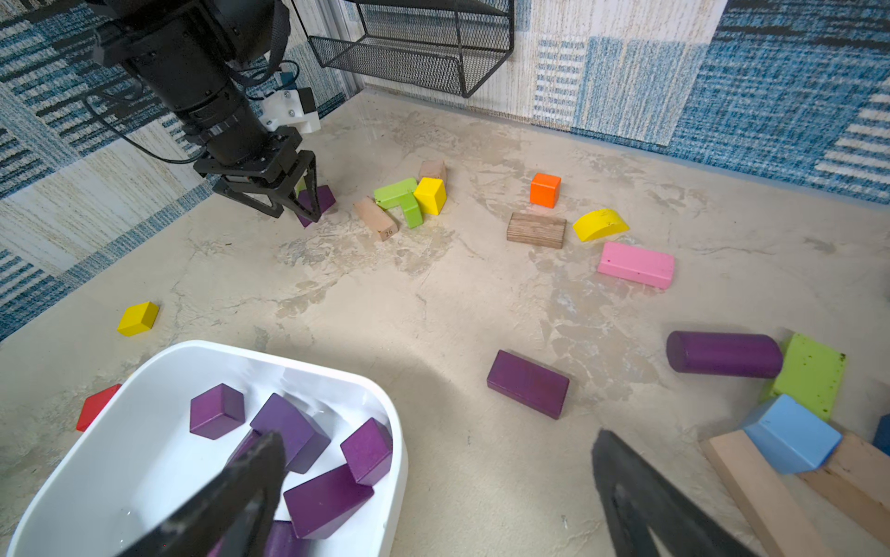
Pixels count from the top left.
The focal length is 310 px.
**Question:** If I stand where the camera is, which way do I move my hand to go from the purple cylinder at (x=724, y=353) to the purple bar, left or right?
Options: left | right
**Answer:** left

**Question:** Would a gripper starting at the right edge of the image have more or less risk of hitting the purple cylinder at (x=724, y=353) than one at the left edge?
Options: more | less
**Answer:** more

